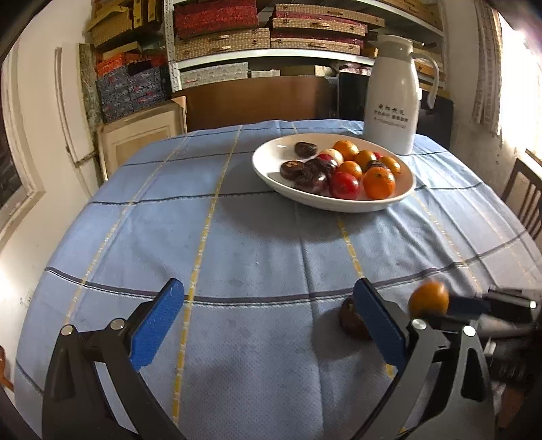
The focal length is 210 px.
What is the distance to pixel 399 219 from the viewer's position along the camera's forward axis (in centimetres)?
23.6

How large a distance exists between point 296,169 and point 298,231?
10.4 cm

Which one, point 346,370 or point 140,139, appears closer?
point 346,370

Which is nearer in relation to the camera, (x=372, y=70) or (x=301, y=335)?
(x=301, y=335)

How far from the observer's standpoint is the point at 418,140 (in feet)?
1.58

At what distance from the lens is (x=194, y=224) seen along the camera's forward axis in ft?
0.82

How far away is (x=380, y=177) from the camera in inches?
9.09

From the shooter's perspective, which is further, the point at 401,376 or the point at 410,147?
the point at 410,147

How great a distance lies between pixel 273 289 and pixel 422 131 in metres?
1.96

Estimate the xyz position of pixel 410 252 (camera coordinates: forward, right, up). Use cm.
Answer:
(19.3, 16.0, -3.3)

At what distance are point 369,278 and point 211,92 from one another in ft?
3.92

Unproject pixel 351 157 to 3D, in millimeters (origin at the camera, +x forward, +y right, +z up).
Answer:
(320, 142, 110)

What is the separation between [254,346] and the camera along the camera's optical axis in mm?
137

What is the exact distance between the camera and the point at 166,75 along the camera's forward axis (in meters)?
0.92

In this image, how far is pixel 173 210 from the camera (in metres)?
0.27

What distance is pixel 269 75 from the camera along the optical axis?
988mm

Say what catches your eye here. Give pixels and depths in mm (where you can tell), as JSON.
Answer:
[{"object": "wooden chair", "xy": [512, 179]}, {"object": "loose orange", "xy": [429, 298], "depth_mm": 115}, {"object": "white thermos jug", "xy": [391, 102], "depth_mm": 342}, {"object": "dark brown fruit", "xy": [349, 318], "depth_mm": 132}]

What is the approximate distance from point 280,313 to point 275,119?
1.14m
